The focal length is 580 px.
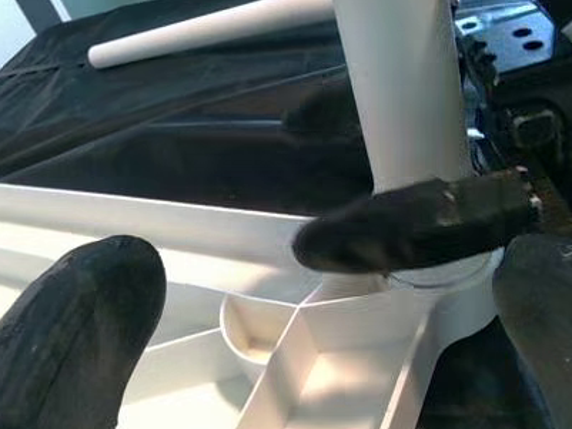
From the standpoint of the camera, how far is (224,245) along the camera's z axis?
0.25 meters

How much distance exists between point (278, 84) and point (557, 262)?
0.31m

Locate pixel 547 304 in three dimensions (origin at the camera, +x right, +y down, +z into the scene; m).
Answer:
(0.039, 0.013, 0.086)

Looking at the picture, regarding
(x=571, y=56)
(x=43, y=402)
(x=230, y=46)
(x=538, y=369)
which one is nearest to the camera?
(x=43, y=402)

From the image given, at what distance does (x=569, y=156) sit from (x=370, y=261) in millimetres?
66

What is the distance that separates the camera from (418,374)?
0.19 m

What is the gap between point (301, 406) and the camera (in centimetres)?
19.0

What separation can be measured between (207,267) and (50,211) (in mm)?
109

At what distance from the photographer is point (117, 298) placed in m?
0.08

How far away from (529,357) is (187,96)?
1.123ft

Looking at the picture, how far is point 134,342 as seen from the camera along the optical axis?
9.0cm

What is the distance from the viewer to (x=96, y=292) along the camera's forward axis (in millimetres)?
77

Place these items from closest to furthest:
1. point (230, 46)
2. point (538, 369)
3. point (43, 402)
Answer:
1. point (43, 402)
2. point (538, 369)
3. point (230, 46)

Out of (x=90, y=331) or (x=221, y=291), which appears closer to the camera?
(x=90, y=331)

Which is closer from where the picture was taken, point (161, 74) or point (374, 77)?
point (374, 77)

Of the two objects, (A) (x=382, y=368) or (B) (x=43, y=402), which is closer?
(B) (x=43, y=402)

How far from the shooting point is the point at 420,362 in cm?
18.9

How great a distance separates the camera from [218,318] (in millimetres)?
210

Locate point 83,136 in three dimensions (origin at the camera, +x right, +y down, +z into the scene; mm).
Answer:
(-140, -54, 396)

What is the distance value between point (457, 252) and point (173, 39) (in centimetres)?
36.5

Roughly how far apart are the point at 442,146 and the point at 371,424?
0.09 m

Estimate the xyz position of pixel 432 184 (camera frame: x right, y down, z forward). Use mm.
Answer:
(38, -8, 150)

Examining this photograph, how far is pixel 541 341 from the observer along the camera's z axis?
9.0 cm
